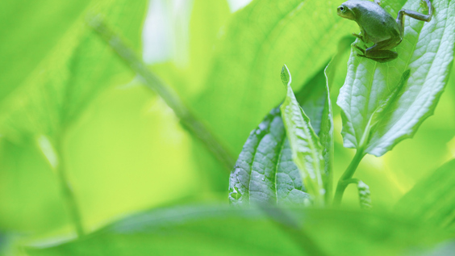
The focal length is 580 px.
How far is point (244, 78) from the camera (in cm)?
19.8
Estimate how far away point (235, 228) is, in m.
0.115
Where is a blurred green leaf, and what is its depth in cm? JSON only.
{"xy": [234, 245], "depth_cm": 11.9}
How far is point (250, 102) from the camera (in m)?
0.199
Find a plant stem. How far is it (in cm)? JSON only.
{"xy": [165, 94], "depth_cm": 19.0}
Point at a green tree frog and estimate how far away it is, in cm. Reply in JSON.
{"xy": [380, 25], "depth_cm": 16.7}
